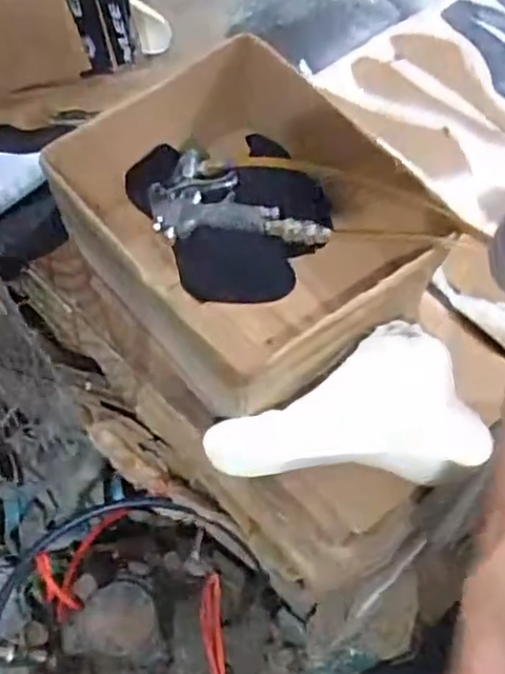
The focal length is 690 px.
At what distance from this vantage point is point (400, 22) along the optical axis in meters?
1.040

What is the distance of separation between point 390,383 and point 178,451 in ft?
0.794

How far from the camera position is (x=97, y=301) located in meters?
0.742

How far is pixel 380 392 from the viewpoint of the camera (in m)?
0.672

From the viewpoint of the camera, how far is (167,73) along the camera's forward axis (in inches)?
38.23

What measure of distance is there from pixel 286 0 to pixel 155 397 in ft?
2.157

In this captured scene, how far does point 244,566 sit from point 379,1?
85.1 centimetres

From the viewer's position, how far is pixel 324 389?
66.5 centimetres

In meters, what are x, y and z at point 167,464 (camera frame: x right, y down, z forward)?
(-0.096, 0.146, 0.770)

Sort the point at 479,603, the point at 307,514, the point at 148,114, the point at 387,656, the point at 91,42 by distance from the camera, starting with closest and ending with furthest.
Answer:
the point at 479,603 → the point at 307,514 → the point at 148,114 → the point at 91,42 → the point at 387,656

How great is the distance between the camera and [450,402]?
67.3 centimetres

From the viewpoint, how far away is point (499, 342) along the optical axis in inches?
28.86

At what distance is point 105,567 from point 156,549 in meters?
0.076

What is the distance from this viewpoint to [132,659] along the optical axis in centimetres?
70.3

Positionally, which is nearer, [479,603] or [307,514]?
[479,603]

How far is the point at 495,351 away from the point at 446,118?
35.8cm

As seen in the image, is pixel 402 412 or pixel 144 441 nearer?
pixel 402 412

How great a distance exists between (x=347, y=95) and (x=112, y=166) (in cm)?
35.7

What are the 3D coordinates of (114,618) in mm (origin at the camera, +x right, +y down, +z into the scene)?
(-149, 303, 715)

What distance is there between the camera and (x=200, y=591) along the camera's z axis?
3.000 ft

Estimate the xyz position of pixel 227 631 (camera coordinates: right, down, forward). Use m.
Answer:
(-0.033, 0.396, 0.901)

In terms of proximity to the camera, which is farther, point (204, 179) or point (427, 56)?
point (427, 56)

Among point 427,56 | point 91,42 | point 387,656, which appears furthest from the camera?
point 387,656
